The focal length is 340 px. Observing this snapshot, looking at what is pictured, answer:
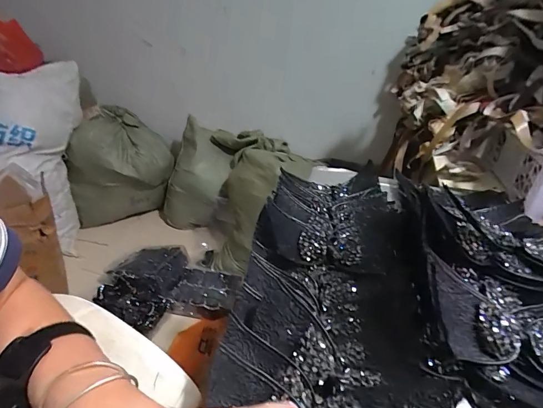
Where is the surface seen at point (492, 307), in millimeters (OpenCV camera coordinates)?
(243, 113, 379)

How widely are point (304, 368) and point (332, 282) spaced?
14.0 centimetres

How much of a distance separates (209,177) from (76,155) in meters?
0.586

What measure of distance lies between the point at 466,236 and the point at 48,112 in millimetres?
1466

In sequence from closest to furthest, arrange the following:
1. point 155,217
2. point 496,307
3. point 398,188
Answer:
point 496,307 < point 398,188 < point 155,217

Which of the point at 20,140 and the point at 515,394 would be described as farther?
the point at 20,140

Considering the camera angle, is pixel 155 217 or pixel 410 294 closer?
pixel 410 294

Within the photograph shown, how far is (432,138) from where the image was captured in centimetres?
96.6

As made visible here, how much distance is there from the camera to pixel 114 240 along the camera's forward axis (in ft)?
5.279

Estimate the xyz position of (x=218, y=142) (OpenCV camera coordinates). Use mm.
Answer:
(-253, -292, 1639)

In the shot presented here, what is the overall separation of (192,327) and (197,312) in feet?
0.219

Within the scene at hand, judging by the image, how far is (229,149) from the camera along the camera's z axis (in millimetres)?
1608

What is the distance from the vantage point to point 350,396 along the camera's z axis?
12.85 inches

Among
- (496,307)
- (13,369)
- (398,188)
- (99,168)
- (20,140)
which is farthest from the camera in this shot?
(99,168)

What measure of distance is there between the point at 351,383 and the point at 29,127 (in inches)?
56.23

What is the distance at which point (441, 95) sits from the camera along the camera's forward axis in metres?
0.899

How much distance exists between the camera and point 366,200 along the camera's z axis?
2.051ft

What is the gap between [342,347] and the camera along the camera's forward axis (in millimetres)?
367

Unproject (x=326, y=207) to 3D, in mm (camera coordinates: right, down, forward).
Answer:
(99, 6, 616)

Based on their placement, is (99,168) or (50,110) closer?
(50,110)

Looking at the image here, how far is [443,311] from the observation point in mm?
361

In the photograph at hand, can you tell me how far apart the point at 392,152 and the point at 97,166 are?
1227 mm

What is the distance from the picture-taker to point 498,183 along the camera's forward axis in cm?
77.1
